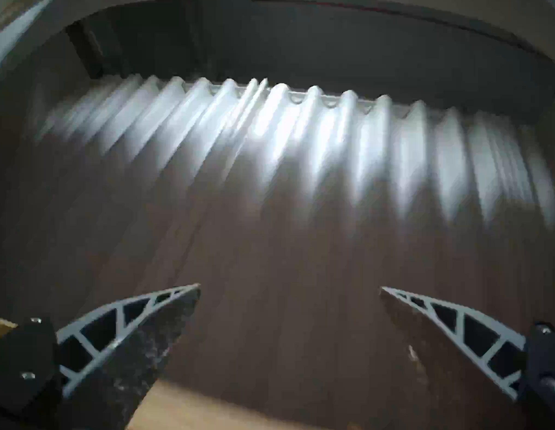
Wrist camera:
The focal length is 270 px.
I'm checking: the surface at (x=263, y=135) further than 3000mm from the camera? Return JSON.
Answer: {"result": false}
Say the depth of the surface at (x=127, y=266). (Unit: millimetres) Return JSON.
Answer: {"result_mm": 1115}
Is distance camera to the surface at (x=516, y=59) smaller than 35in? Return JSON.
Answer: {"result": false}
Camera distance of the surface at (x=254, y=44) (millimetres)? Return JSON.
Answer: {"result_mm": 2944}
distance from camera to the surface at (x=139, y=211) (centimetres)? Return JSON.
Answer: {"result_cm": 127.7}
